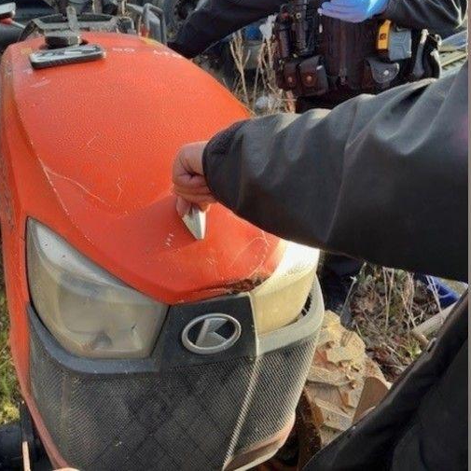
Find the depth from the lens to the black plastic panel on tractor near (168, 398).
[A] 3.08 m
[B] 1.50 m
B
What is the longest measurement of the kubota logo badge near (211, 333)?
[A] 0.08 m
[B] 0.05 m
A
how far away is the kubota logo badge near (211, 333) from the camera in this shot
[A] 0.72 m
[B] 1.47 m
B
